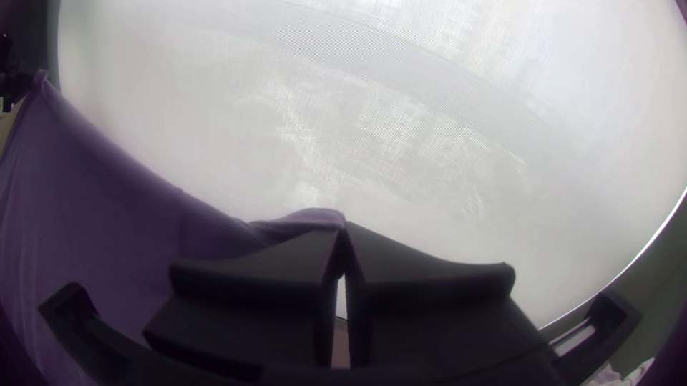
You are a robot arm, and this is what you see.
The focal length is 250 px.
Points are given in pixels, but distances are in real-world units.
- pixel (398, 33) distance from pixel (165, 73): 36.6 centimetres
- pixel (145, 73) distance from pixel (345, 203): 40.8 centimetres
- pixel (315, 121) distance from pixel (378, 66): 10.6 centimetres
